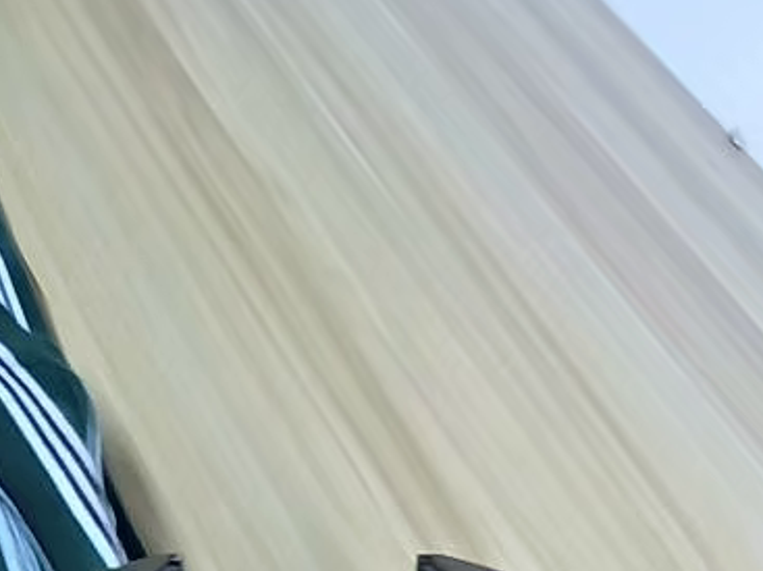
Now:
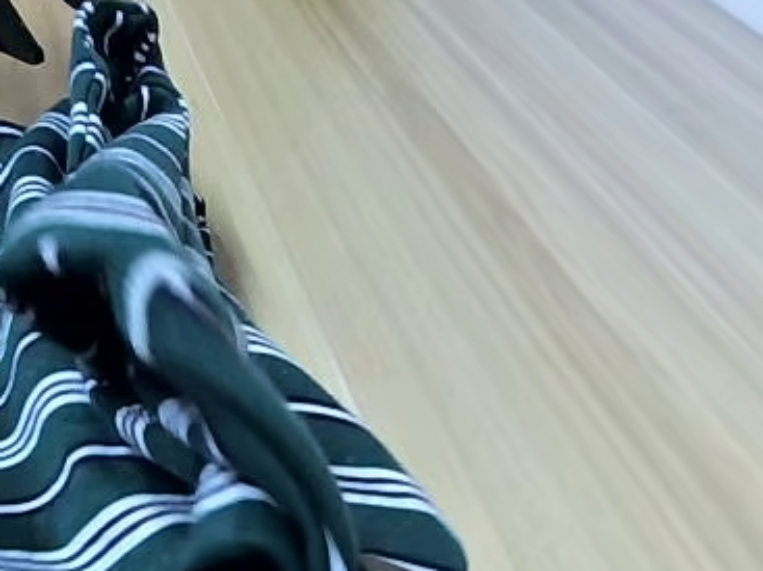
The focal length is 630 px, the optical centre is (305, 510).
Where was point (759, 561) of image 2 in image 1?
[349, 355]
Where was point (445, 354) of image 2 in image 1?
[68, 173]
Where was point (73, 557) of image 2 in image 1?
out of view
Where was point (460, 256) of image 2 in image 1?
[95, 73]
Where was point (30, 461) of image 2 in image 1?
out of view
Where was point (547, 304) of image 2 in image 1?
[186, 127]
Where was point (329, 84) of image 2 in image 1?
out of view
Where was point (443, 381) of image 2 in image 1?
[62, 199]
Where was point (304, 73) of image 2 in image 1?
out of view
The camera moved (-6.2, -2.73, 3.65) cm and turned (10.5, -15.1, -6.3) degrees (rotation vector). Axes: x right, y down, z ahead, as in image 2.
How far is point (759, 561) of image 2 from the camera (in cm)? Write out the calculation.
Same point in image 1: (349, 355)
Lens distortion: small
With the camera's turn undone = (349, 355) rotated by (-10.5, 15.1, 6.3) degrees = (531, 484)
Parallax in x = 531 - 759 = -228 px
Pixels from centre = 531 - 305 = 226 px
Depth = (focal length · move right - pixels from centre · move ahead) / parallax = (630 · (-6.2) - 226 · 3.65) / (-228) = (-3906 - 824.9) / (-228) = -4730.9 / (-228) = 20.7 cm
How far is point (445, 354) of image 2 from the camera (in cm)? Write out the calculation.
Same point in image 1: (68, 173)
Lens distortion: small
With the camera's turn undone = (68, 173) rotated by (-10.5, 15.1, 6.3) degrees = (282, 311)
Parallax in x = 282 - 445 = -163 px
Pixels from centre = 282 - 305 = -23 px
Depth = (focal length · move right - pixels from centre · move ahead) / parallax = (630 · (-6.2) - (-23) · 3.65) / (-163) = (-3906 - (-83.95)) / (-163) = -3822.05 / (-163) = 23.4 cm
